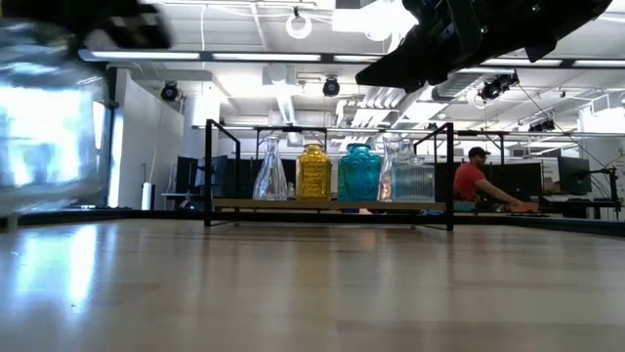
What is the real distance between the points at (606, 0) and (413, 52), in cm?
21.1
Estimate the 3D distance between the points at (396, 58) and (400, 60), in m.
0.005
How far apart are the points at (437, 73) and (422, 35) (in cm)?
6.5
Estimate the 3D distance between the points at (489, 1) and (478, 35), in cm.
14.3
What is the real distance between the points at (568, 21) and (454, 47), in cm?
13.5
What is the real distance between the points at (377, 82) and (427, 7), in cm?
9.7
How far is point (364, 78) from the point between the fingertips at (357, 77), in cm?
0.9
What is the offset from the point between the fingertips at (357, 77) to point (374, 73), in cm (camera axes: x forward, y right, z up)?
-0.9, 1.7, 0.2
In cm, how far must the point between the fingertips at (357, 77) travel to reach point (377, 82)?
2.3
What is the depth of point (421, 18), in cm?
37.7
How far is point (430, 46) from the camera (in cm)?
33.0
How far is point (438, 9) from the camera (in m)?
0.302
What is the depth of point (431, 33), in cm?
34.1
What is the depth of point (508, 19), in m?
0.336
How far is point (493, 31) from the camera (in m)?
0.337
